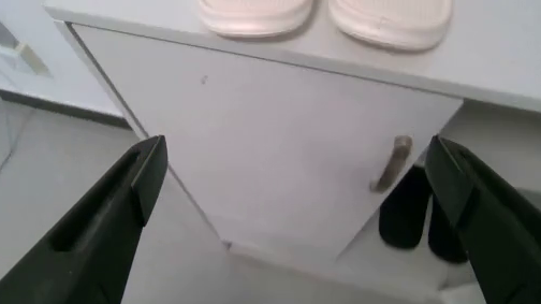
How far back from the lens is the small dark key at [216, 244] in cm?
not in this picture
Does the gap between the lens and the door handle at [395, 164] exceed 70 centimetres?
no
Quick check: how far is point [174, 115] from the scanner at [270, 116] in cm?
no scanner in view
